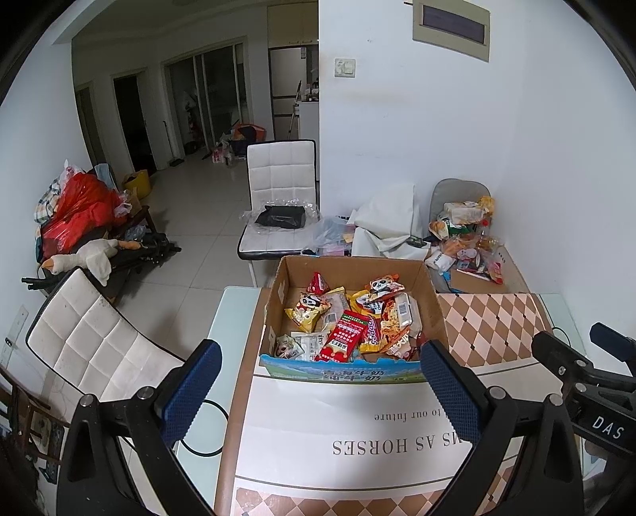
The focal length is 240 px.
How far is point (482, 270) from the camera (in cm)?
103.2
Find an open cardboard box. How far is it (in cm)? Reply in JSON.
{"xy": [278, 294], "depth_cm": 52.8}
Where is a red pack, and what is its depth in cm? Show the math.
Location: (344, 337)
Edge pixels: (331, 331), (356, 347)
Size in pixels = √((356 − 331)² + (347 − 331)²) = 30 px
Real size ≈ 6.0 cm
Distance = focal length × real size / size in pixels = 240 × 6.0 / 30 = 48.0 cm
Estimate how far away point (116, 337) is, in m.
0.699
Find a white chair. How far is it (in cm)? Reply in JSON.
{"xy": [278, 195], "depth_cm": 138.2}
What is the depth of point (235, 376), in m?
0.461
